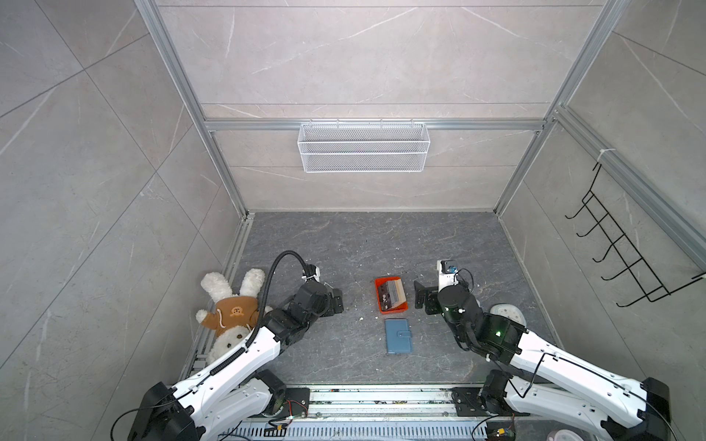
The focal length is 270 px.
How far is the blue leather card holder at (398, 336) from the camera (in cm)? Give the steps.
True size ≈ 11.4 cm
Opposite edges: (398, 318), (398, 354)
Size in the image = 354 - 318 = 36 px
Distance = focal length · true size / size in the image = 270 · 11.4 / 36 = 85.5 cm
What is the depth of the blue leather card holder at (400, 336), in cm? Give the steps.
True size ≈ 8.7 cm
Opposite edges: (386, 336), (413, 336)
Size in the image = 413 - 386 = 27 px
Distance = focal length · true size / size in the image = 270 · 8.7 / 27 = 87.0 cm
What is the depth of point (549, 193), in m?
0.96
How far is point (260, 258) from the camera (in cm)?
107.3
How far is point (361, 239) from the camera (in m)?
1.14
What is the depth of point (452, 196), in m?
1.21
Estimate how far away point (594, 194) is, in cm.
77.1
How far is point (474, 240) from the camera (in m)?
1.13
